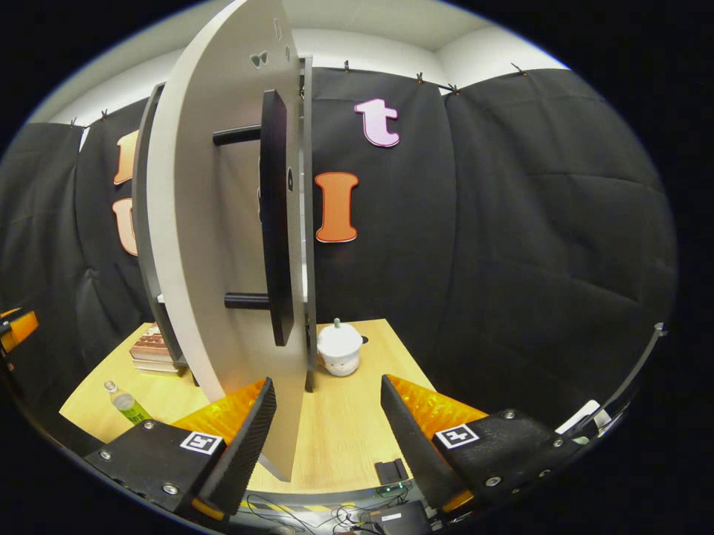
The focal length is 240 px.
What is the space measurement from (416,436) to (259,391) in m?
0.094

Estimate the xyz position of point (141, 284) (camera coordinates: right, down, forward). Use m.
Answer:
(-0.973, 0.086, 0.751)

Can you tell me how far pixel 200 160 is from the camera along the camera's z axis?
89 millimetres

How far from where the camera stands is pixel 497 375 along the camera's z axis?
2.532 ft

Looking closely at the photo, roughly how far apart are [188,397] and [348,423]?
51.4cm

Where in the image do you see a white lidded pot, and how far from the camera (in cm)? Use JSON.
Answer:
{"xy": [340, 348], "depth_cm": 62.4}

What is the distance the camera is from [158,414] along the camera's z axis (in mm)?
398

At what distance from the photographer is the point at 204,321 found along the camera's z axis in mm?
96

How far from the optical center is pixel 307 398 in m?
0.546

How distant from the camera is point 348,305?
3.470ft

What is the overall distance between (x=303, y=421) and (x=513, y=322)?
80.8 centimetres

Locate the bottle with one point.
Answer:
(126,403)

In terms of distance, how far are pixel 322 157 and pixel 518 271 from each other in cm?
90.3

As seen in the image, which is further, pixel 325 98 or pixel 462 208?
pixel 462 208

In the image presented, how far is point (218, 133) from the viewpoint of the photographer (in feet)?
0.315

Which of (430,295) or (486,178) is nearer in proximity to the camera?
(486,178)

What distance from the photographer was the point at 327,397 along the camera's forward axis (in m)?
0.551

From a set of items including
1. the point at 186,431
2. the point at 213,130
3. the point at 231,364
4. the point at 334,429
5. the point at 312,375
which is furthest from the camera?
the point at 312,375

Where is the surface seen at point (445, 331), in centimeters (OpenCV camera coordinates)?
(47.5, 37.6, 115.6)
